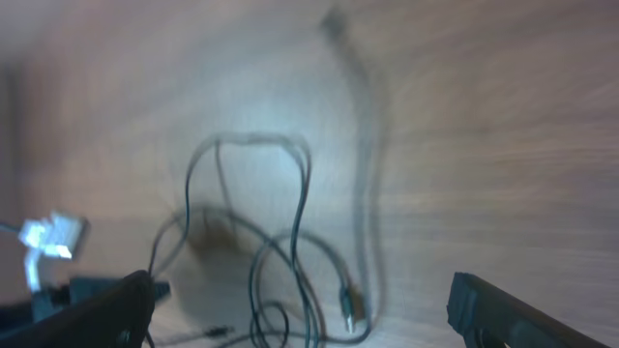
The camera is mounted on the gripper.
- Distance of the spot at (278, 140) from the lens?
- 11.7 in
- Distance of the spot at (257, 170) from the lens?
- 12.3 in
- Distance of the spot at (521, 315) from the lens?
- 2.7 in
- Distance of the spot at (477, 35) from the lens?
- 7.9 in
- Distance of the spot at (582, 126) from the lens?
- 6.8 in
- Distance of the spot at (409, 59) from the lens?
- 8.9 in
